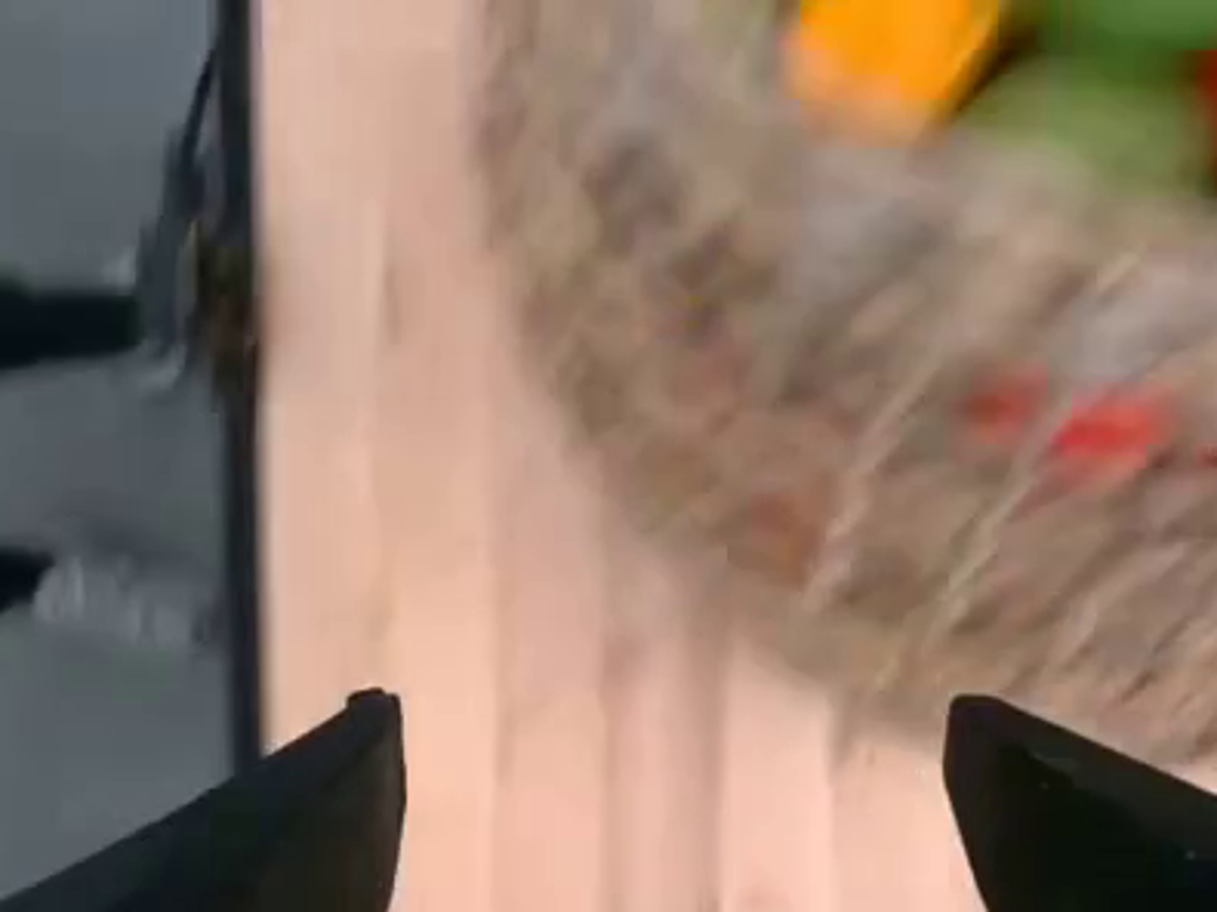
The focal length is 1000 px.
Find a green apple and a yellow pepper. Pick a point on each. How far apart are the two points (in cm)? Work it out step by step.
Green apple: pixel (1129, 118), depth ~ 29.1 cm
Yellow pepper: pixel (882, 57), depth ~ 29.9 cm
Difference in the image plane ~ 7.4 cm
Depth difference = 29.9 - 29.1 = 0.8 cm
Distance = sqrt(difference in the image plane**2 + depth difference**2) = sqrt(7.4**2 + 0.8**2) = 7.4 cm
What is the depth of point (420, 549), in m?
0.42
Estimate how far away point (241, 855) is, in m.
0.07
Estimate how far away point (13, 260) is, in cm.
137.3
